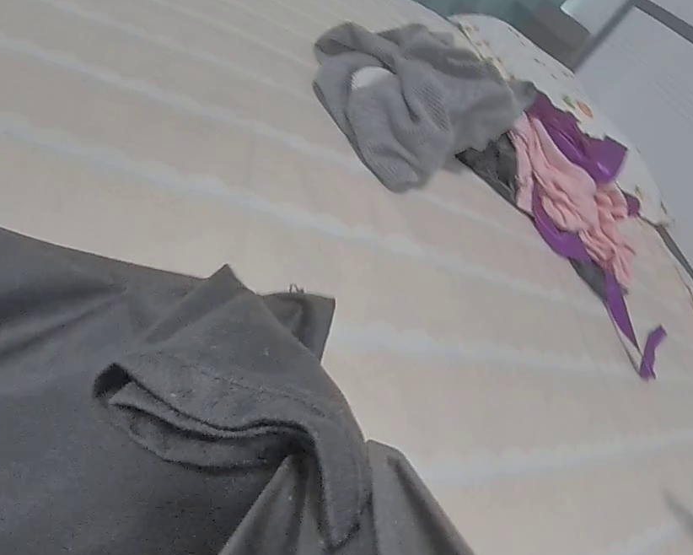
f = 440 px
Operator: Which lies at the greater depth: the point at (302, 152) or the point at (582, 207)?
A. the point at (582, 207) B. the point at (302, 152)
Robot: A
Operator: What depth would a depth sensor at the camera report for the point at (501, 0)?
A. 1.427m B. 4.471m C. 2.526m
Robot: A
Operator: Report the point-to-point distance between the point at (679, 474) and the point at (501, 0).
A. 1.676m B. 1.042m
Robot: A
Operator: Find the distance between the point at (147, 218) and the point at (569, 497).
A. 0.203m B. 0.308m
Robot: B
